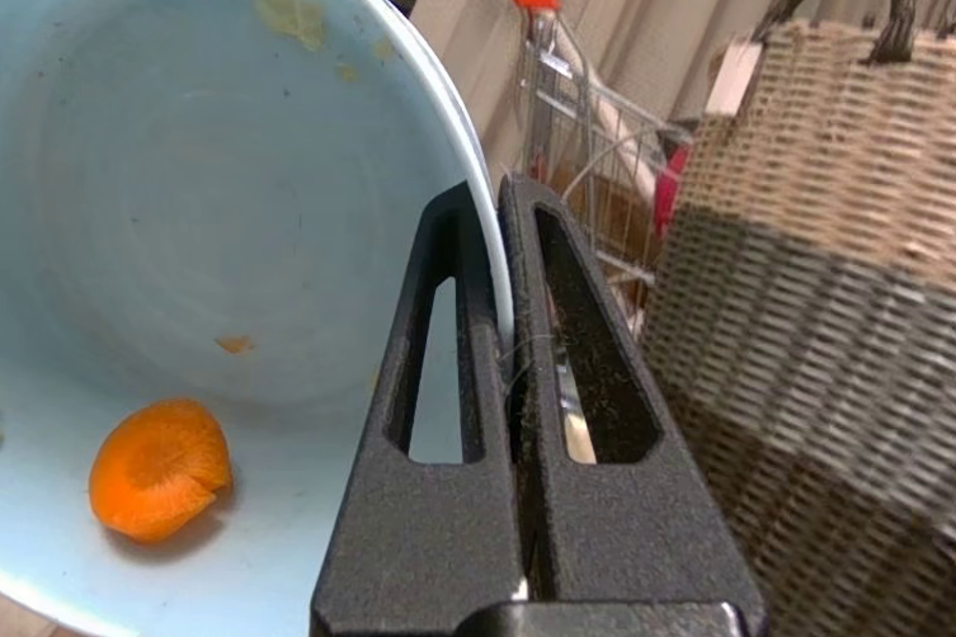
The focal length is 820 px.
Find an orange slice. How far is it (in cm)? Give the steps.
Location: (161, 466)
Opposite edges: (96, 516), (220, 426)
Span in pixels = sqrt((220 - 96)^2 + (516 - 426)^2) = 153 px
Actual span: about 2.6 cm
Depth = focal length * actual span / span in pixels = 820 * 2.6 / 153 = 13.9 cm
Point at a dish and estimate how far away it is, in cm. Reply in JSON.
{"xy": [57, 160], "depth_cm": 16.2}
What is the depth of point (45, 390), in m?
0.16
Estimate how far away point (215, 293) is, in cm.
16.9
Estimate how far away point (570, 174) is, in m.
1.22
